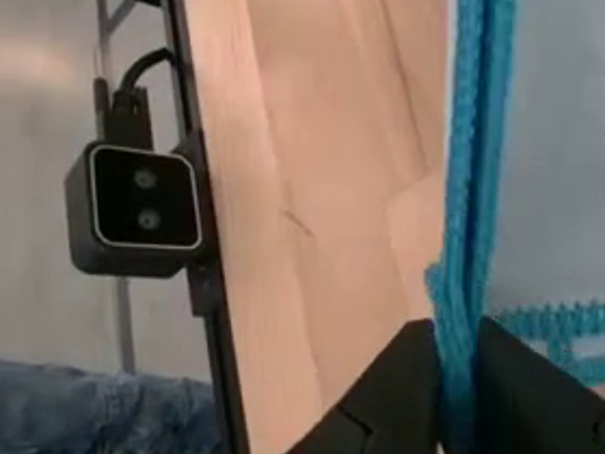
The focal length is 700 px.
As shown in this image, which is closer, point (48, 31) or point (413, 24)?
point (413, 24)

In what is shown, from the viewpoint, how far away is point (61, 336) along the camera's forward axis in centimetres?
245.5

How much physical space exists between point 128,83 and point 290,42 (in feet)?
0.284

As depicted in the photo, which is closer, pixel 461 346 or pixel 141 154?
pixel 461 346

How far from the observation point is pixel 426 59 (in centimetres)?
21.8

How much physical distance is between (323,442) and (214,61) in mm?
267

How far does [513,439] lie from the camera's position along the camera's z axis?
7.5 cm

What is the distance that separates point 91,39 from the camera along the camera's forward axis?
8.395 ft

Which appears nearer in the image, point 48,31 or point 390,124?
point 390,124

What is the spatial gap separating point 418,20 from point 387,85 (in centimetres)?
2.3

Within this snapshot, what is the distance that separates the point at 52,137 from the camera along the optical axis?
271.7cm

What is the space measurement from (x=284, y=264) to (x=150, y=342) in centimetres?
183.1

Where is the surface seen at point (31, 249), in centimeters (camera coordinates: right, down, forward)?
(-101.2, 8.5, 275.2)

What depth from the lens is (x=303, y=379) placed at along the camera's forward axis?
24.6 centimetres

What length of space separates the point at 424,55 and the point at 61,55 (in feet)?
9.074

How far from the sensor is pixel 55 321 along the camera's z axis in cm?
251.1

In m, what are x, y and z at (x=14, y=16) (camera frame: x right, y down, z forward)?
(-1.264, -0.934, 3.228)

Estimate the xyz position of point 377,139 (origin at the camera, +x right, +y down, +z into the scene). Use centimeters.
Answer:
(2.5, -2.9, 23.1)

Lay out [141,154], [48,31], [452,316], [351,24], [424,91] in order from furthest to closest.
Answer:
1. [48,31]
2. [141,154]
3. [351,24]
4. [424,91]
5. [452,316]

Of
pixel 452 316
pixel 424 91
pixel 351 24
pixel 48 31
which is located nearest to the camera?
pixel 452 316

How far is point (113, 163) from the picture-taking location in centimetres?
28.1

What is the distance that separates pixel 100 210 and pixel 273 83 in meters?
0.082

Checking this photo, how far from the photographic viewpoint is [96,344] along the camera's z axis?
226.2cm
